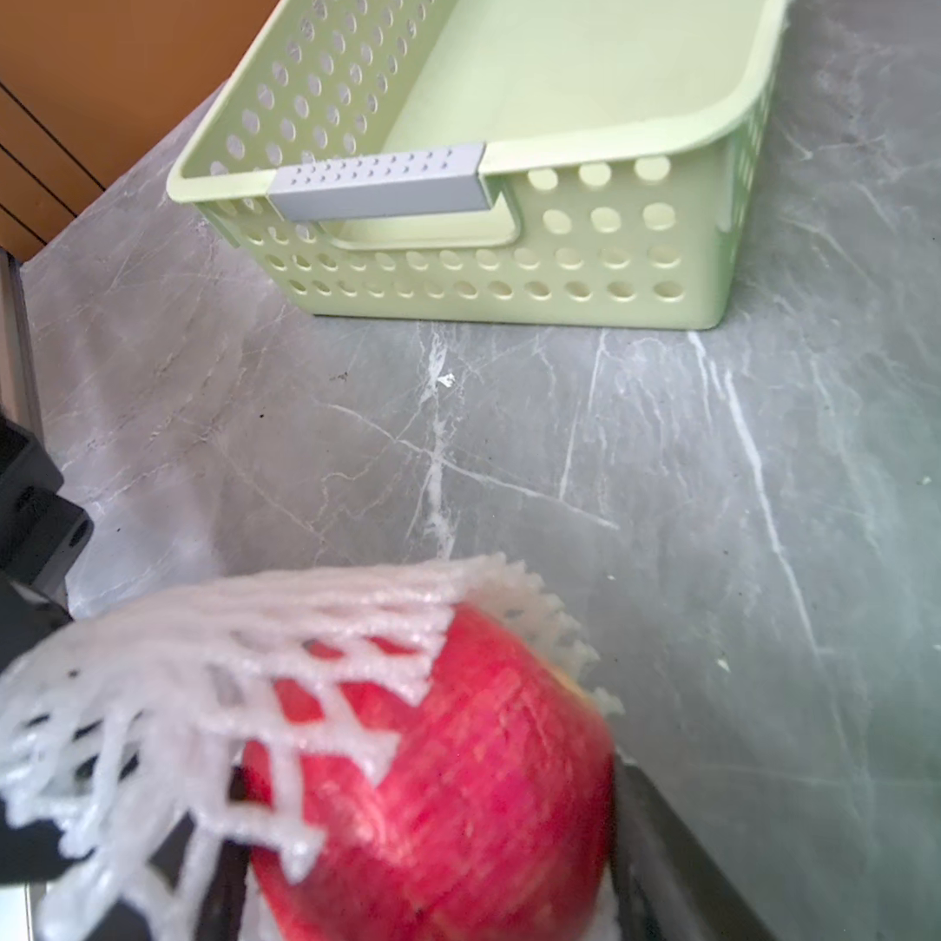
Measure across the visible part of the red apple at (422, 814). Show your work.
Actual span ~ 4.2 cm
Edges: (318, 755), (591, 910)
Span in pixels = sqrt((591 - 318)**2 + (910 - 755)**2) = 314 px
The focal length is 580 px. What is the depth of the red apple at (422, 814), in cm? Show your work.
Depth = focal length * actual span / span in pixels = 580 * 4.2 / 314 = 7.8 cm
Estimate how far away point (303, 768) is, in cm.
7.9
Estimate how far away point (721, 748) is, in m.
0.15
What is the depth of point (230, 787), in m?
0.08
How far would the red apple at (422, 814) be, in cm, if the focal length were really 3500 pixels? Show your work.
Depth = focal length * actual span / span in pixels = 3500 * 4.2 / 314 = 46.8 cm
